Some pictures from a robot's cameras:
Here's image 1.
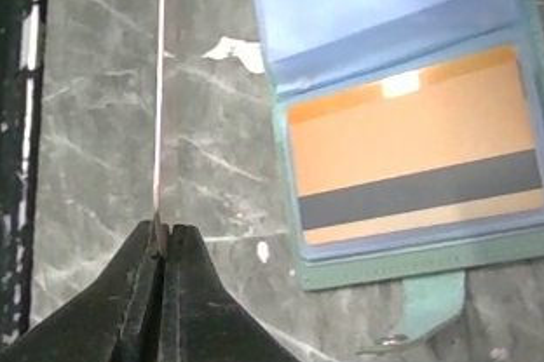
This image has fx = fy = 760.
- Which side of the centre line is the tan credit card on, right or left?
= right
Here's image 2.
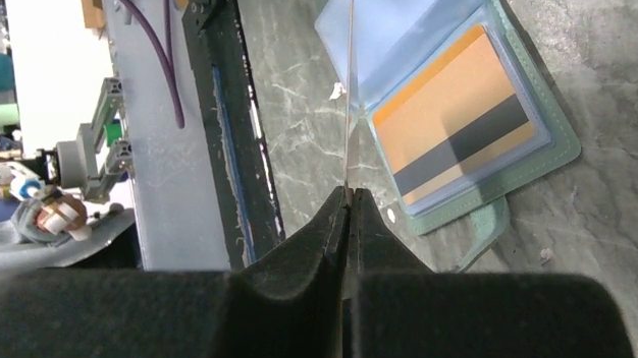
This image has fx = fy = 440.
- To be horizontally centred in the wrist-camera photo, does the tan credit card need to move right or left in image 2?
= left
